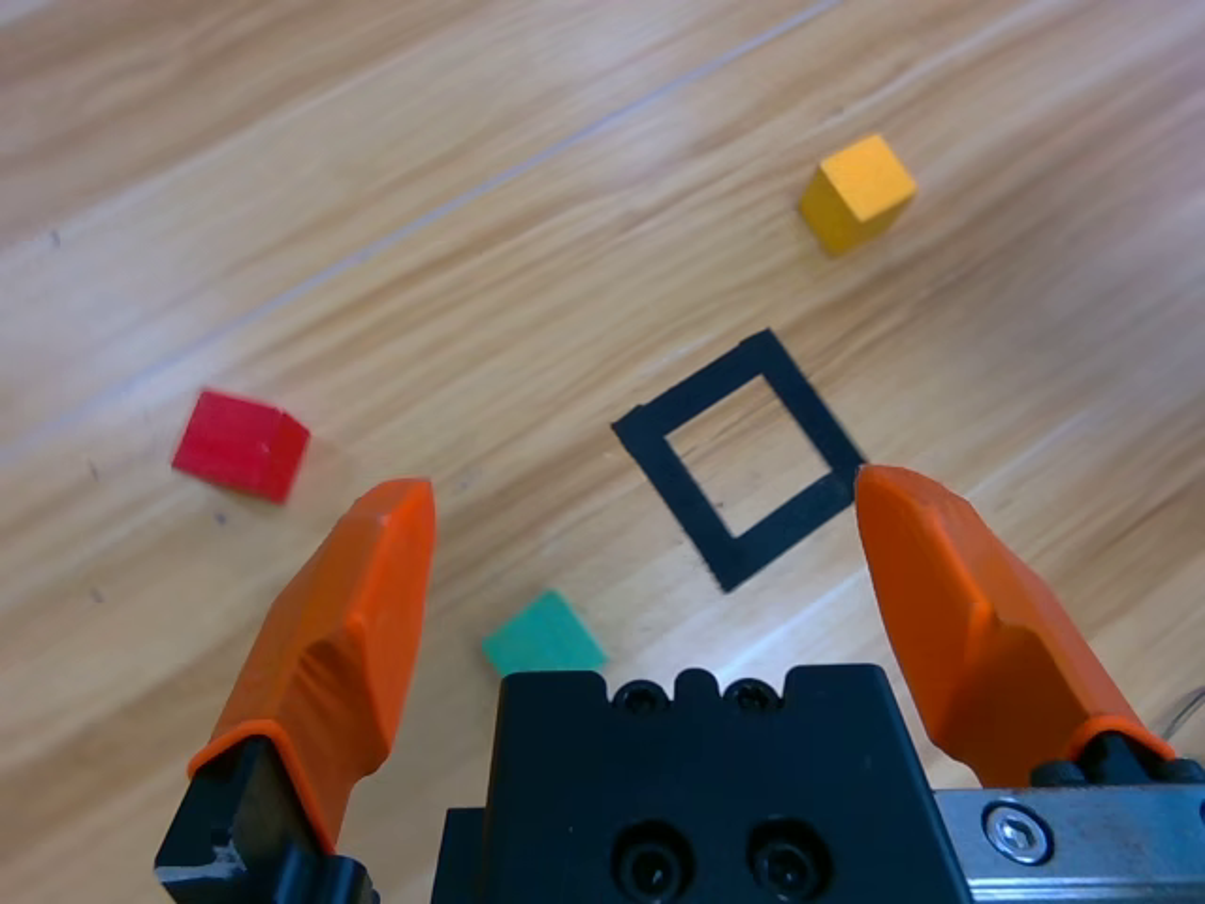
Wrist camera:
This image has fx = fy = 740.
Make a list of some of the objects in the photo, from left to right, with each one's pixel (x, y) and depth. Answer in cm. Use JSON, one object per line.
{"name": "red cube", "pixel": [253, 447], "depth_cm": 33.4}
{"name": "green cube", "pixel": [546, 635], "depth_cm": 31.8}
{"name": "black square tape outline", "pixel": [642, 430], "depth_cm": 38.4}
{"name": "yellow cube", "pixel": [861, 189], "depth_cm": 37.6}

